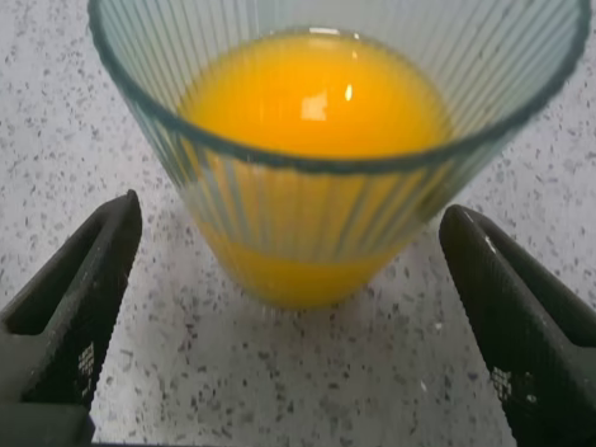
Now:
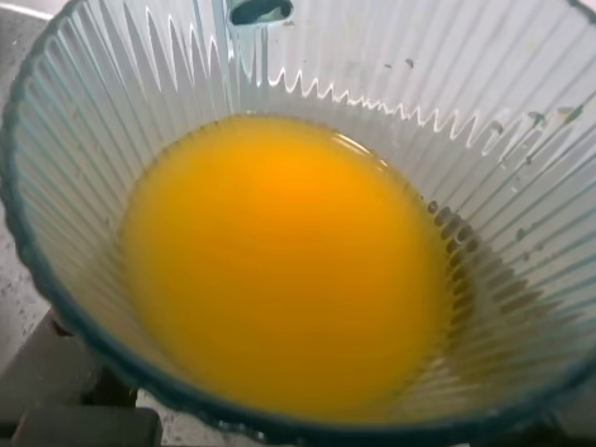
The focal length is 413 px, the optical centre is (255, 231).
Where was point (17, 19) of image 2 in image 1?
out of view
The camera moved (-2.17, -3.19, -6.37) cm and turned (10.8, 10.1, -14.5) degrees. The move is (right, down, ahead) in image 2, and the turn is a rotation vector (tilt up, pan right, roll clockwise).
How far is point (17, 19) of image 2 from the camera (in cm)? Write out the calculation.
Same point in image 1: out of view, so can't triangulate
Depth by eye ~ 33.2 cm
